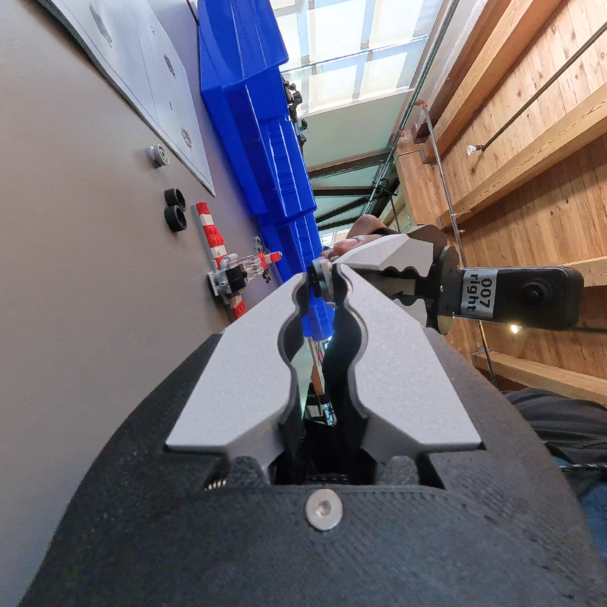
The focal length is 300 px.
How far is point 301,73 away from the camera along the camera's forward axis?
3595mm

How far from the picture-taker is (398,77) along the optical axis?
3930 mm

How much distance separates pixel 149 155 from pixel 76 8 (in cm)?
5.9

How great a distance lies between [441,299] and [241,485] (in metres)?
0.212

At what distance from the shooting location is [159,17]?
0.261 meters

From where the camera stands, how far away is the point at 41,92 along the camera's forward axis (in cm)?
10.8

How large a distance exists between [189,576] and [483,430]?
60 mm

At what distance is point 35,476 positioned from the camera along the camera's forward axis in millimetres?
74

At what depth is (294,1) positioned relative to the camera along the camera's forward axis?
9.115 feet

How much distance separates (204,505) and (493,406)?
6.4 centimetres

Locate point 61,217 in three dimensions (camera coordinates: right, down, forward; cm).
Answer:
(-7.6, -2.7, 10.2)

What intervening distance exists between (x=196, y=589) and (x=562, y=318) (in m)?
0.242

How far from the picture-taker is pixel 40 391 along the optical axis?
0.081m

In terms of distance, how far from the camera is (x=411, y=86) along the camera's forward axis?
4127 mm

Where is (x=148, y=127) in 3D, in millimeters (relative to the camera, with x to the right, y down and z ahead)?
(-89, -103, 186)

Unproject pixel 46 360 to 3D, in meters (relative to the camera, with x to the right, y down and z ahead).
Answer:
(-0.066, 0.015, 0.084)

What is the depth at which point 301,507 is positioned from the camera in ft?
0.166

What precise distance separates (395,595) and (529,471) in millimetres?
36
